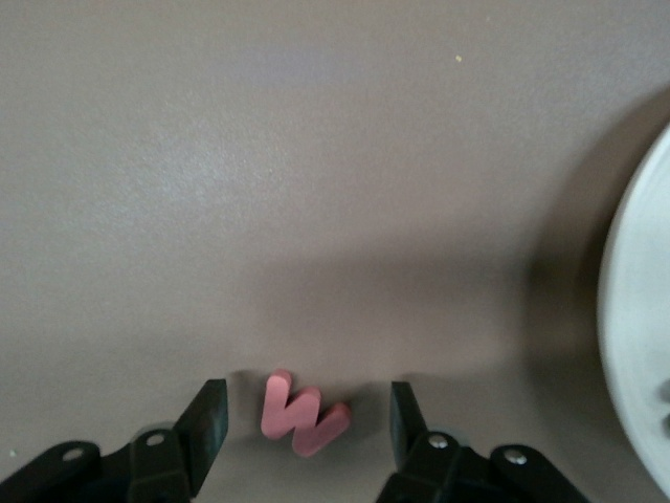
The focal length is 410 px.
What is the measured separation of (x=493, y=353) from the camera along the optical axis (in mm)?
160

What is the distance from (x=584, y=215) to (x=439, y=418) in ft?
0.323

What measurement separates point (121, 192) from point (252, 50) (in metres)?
0.076

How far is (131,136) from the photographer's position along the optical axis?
0.160 metres

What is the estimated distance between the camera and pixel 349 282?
161mm

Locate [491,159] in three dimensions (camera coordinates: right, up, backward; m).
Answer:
(0.059, 0.036, -0.156)

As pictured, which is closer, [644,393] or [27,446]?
[644,393]

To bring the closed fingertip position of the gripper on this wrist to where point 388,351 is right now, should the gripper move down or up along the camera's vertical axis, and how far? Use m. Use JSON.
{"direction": "up", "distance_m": 0.020}

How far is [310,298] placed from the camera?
0.162 metres

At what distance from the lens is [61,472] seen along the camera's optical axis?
9.8cm

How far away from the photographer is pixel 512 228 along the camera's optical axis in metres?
0.157

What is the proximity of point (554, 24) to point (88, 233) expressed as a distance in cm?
19.9

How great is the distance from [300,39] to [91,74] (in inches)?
3.31

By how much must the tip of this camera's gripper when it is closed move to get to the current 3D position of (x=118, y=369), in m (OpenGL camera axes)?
(-0.079, 0.012, -0.002)

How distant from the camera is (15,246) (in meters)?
0.164

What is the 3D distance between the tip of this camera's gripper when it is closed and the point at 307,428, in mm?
10

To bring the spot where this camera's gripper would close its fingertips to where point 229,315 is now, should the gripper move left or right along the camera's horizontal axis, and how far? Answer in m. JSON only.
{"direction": "left", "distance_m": 0.033}

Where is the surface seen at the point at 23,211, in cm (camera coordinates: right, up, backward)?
(-12.7, 1.7, -16.3)

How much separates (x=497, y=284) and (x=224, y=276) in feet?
0.355

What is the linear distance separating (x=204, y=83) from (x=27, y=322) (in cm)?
12.2

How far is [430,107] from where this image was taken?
0.510 feet

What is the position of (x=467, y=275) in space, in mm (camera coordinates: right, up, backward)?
(51, -9, -159)

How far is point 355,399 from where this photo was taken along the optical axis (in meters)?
0.164
